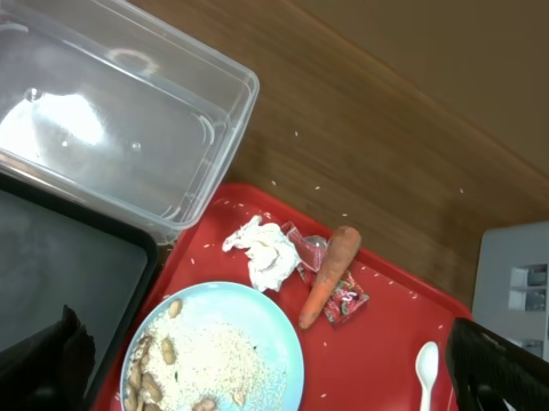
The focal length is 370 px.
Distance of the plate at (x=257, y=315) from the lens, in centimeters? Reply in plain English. The distance from the camera to the plate at (x=257, y=315) is 41.0 centimeters.
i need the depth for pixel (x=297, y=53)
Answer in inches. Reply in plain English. From the lens, pixel (x=297, y=53) is about 21.5 inches away.
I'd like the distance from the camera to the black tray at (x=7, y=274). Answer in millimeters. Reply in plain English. The depth of the black tray at (x=7, y=274) is 350 millimeters.
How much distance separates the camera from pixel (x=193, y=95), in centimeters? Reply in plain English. The estimated depth of pixel (x=193, y=95) from the camera is 45.5 centimeters.
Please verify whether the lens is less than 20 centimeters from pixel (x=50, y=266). No.
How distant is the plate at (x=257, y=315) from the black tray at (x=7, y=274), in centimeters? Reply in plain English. The segment joining the black tray at (x=7, y=274) and the plate at (x=257, y=315) has a length of 25.2 centimeters.
